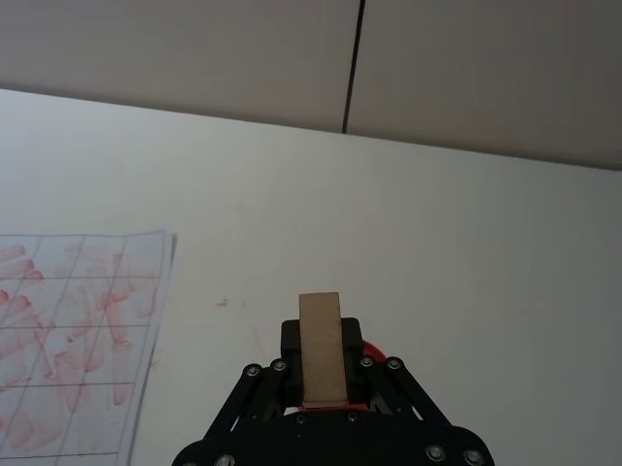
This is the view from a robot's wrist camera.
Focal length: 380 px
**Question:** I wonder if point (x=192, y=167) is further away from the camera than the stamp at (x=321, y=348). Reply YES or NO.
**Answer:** YES.

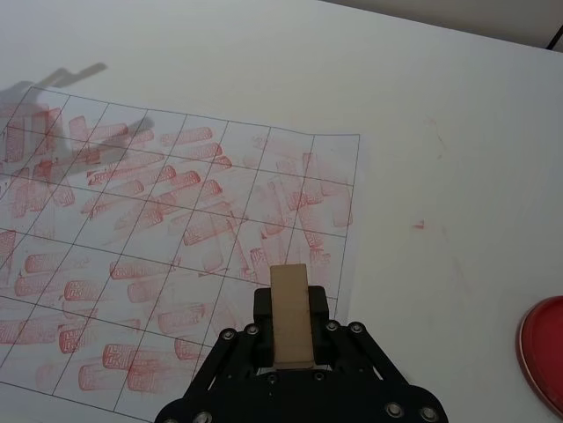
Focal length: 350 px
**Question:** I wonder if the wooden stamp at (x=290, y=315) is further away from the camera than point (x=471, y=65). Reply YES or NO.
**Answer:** NO.

